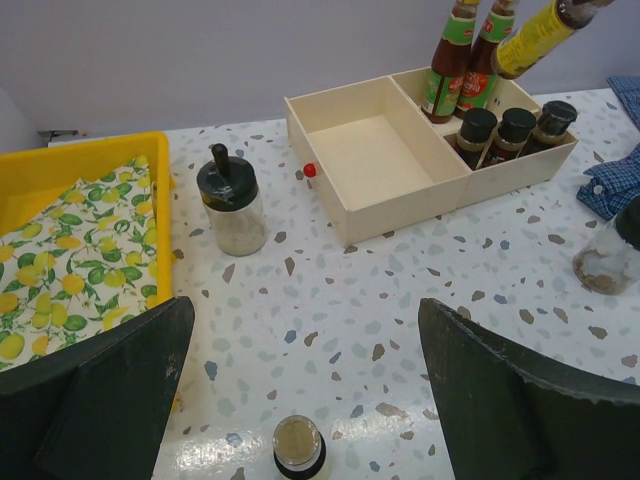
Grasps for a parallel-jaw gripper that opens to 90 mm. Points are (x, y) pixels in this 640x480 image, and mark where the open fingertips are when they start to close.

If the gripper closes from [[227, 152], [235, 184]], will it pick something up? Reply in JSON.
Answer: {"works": true}

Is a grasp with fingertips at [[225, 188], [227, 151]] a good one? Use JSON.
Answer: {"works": true}

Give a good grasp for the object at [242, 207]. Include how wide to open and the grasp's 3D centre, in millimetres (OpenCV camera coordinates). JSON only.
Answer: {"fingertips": [[193, 173], [245, 153]], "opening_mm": 58, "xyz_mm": [-112, -84, 411]}

